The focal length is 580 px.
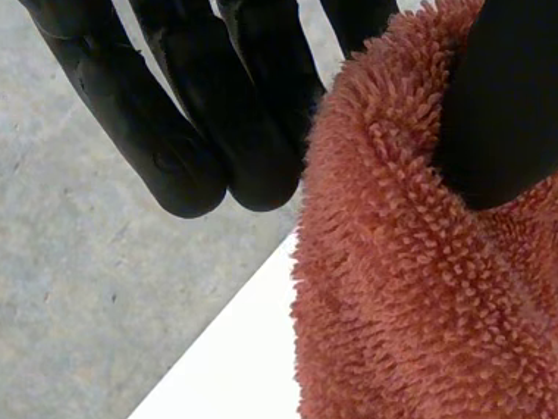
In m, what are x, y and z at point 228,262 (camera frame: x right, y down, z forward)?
(-0.057, 0.061, 0.674)

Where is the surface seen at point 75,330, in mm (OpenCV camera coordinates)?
(-211, 126, 619)

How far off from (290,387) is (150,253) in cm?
26.7

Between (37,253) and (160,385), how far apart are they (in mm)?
190

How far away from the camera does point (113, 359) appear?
0.634 m

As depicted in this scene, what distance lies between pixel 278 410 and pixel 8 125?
0.389m

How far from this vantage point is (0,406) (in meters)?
0.597

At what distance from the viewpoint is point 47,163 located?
60.3cm

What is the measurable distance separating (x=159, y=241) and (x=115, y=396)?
0.568 ft

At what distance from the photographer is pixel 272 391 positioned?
45.1cm

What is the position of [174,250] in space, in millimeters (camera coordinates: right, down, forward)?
(-115, 46, 652)

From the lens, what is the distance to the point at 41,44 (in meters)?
0.597

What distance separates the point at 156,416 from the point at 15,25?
410mm

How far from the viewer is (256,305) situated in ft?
1.997

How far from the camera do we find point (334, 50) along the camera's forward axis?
2.330 feet

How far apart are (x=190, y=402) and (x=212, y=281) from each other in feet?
0.511

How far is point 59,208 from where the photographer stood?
60.9 cm

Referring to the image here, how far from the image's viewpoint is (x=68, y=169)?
2.002 ft
